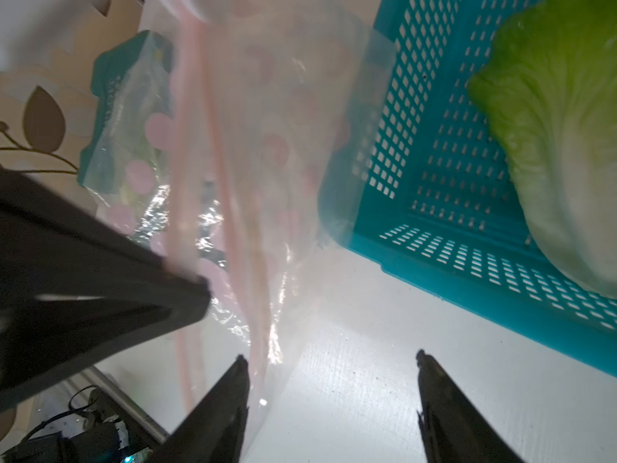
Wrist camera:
> distance camera pixel (517,64)
Use cm. A rough figure will do.
16 cm
> How far is pixel (390,24) from me, looking through this camera? Use cm. A rough figure will do.
18 cm
> Estimate, in the real 3D scene, the distance from pixel (517,64) to pixel (464,110). Use cm. A rough figure will do.
8 cm
> Pick the nearer of pixel (478,274) and pixel (464,110).
Pixel (478,274)
> How far off is pixel (463,267) from whoever took this picture? Use cm. A rough figure will do.
16 cm
> What is the depth value of pixel (125,418)? Use cm. A rough figure will do.
45 cm
> I need to know: is pixel (123,76) over 100 cm from the camera?
No
